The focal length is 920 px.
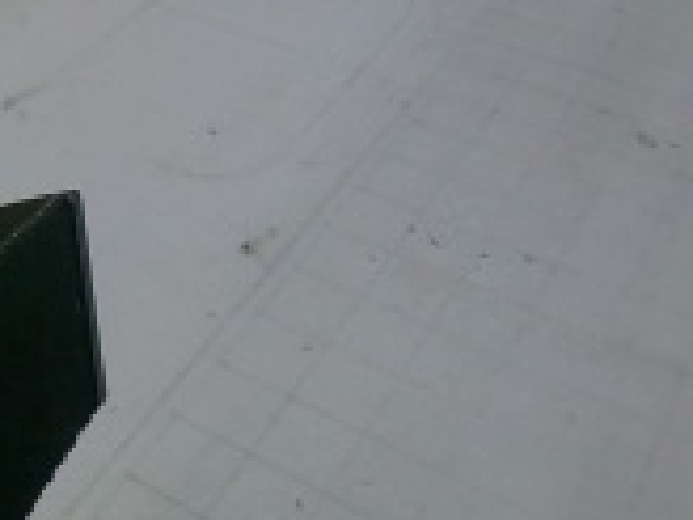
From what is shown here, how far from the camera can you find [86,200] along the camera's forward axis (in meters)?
0.314

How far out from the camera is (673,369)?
258 millimetres

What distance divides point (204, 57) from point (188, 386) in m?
0.152

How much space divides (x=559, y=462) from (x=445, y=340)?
0.049 meters

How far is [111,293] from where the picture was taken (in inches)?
11.29

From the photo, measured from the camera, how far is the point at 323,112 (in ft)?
1.110

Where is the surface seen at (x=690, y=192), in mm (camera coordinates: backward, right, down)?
(-303, 118, -23)

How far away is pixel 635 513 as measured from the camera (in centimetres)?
23.2

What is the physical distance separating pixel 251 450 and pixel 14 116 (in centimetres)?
16.8

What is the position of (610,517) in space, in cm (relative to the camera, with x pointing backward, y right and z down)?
(-23.1, 6.7, 6.5)

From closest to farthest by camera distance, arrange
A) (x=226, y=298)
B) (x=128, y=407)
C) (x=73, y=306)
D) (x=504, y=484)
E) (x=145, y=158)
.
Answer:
(x=73, y=306), (x=504, y=484), (x=128, y=407), (x=226, y=298), (x=145, y=158)

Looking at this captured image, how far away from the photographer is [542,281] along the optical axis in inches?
11.10

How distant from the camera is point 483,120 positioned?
333mm

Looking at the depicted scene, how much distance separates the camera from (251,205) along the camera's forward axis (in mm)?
308

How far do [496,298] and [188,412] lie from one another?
95mm

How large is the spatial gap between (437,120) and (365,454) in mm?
137

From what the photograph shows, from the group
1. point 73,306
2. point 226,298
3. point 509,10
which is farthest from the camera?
point 509,10

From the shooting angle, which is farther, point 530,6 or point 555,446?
point 530,6

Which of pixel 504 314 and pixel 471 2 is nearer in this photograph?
pixel 504 314

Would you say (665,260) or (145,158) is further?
(145,158)

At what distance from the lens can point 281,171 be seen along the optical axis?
1.047ft

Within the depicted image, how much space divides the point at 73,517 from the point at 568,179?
18.3 cm

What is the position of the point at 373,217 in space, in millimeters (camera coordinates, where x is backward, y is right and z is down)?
(-302, 10, -14)
